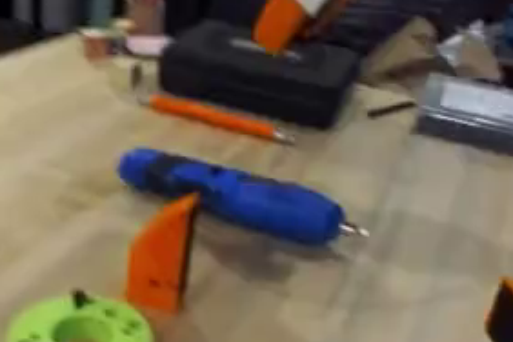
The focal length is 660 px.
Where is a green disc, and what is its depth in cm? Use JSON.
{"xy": [93, 324], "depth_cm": 42.2}
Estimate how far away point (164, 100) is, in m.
0.79
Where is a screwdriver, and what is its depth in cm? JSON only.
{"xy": [271, 206], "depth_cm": 54.6}
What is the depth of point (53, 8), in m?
2.57
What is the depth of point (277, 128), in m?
0.78
